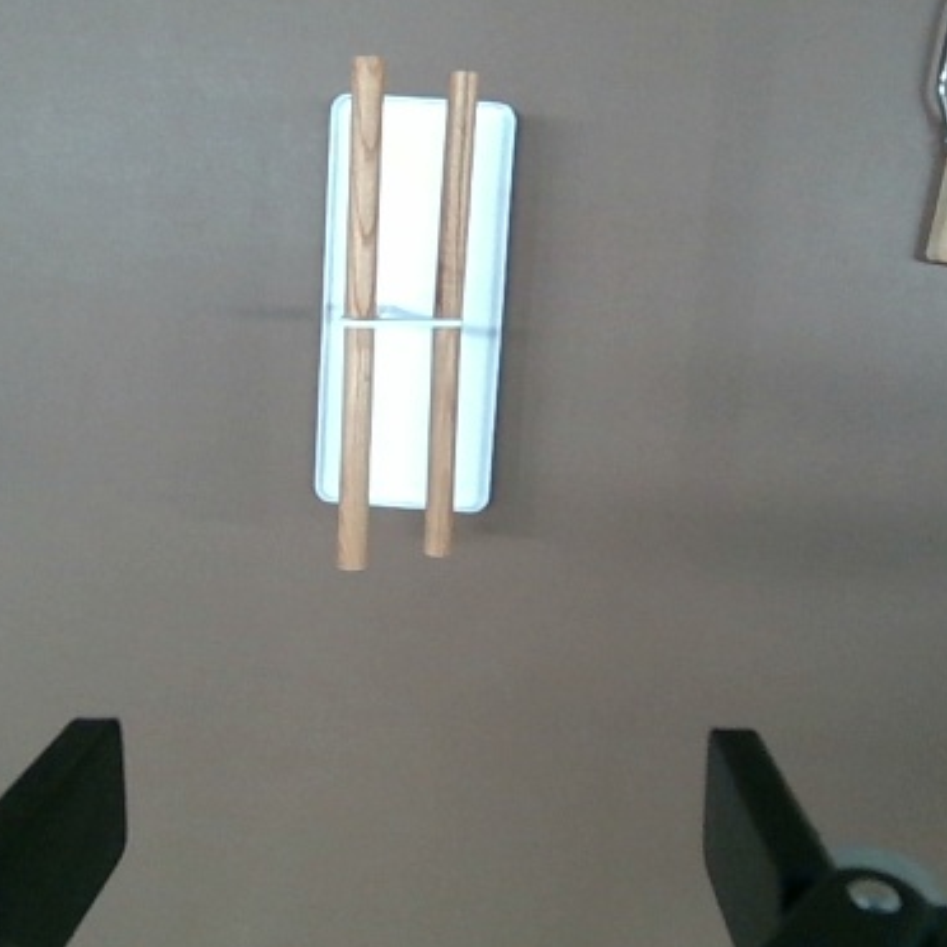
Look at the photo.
For alignment with the white tray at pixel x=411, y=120, the direction of travel is left.
Depth-wise, along the approach, the white tray lies in front of the fingers by 40.1 cm.
